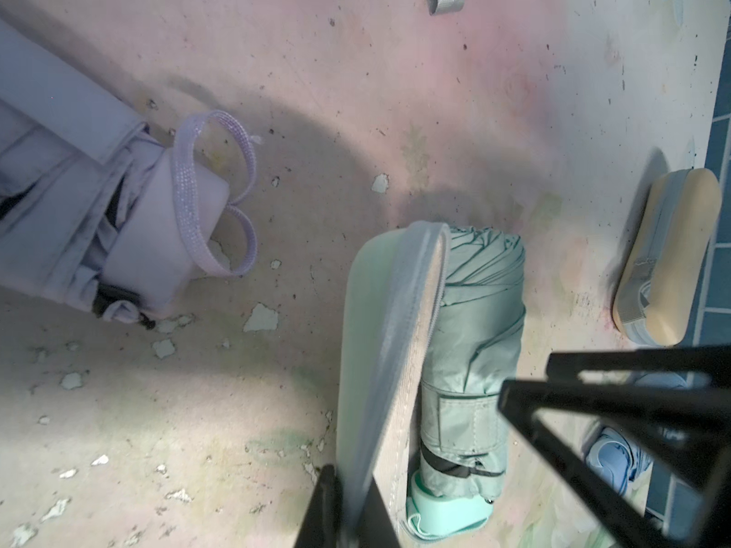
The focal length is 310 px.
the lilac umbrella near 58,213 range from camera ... 0.08 m
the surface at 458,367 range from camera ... 0.14 m
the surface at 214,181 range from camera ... 0.11 m
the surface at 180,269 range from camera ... 0.10 m
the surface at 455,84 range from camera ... 0.20 m
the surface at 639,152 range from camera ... 0.36 m
